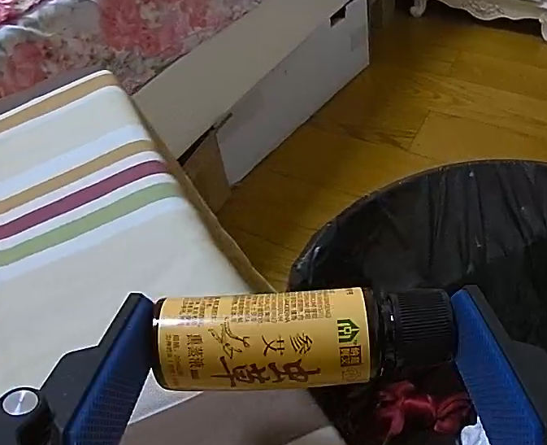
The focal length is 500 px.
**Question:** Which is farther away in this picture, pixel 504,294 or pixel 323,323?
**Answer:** Pixel 504,294.

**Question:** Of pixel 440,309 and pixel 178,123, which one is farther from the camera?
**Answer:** Pixel 178,123.

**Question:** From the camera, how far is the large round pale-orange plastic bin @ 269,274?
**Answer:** I don't see any large round pale-orange plastic bin in this image.

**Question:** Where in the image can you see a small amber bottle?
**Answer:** 267,340

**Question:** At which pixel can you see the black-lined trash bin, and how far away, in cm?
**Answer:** 336,234, 29.7 cm

